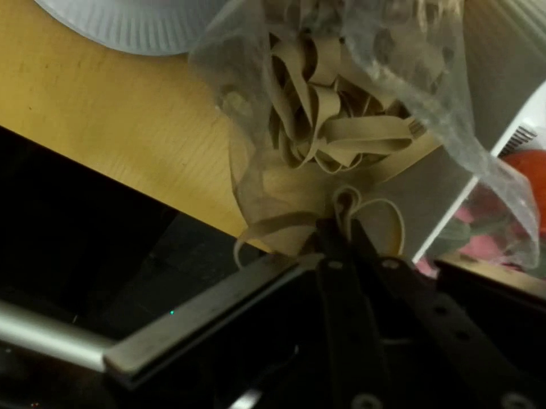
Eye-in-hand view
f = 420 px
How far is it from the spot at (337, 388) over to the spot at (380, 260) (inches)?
I'd say 2.5 in.
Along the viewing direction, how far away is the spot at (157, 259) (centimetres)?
That's 179.1 cm.
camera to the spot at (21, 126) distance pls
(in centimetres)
Looks like 45.8 cm.
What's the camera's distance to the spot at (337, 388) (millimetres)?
Roughly 71 mm.
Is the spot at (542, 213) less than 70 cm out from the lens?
Yes
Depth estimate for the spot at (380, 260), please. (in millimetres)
Maybe 129 mm.
